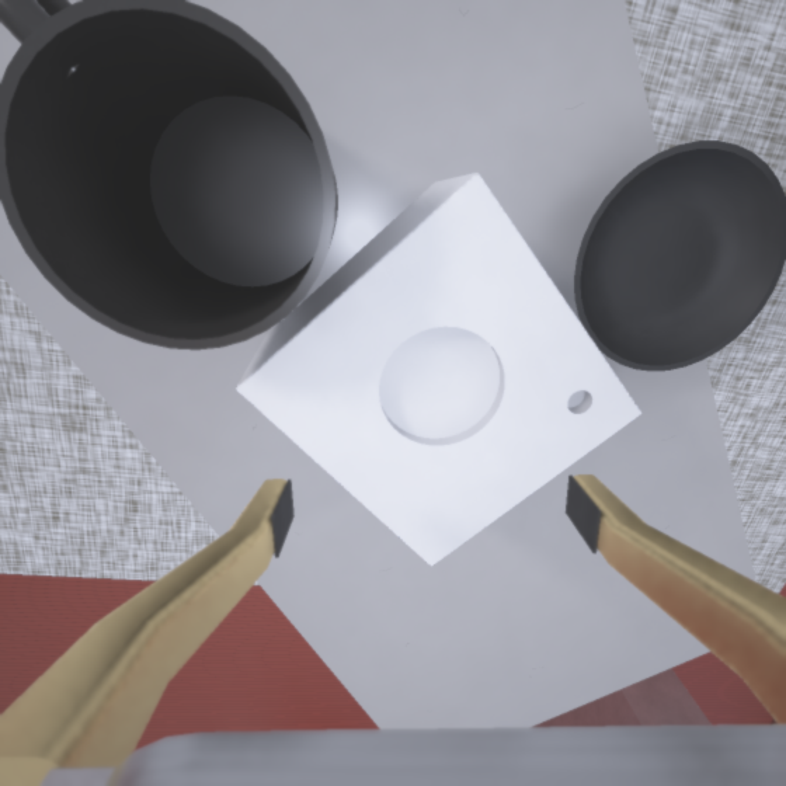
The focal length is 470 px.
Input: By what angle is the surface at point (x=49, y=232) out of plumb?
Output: 0°.
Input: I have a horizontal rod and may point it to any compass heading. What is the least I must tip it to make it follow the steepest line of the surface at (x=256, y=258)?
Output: 0°.
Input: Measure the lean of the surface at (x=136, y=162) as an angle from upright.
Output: 0°.
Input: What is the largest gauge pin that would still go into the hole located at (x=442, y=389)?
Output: 4.6cm.
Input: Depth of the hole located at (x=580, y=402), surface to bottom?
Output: 0.6cm.
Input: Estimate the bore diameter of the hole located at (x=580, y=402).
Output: 1.0cm.
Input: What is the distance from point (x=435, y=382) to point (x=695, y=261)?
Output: 15.6cm.
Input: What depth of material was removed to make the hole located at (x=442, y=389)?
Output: 0.6cm.
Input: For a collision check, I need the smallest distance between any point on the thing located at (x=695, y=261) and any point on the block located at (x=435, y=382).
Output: 1.2cm.
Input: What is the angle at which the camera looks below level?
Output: 67°.
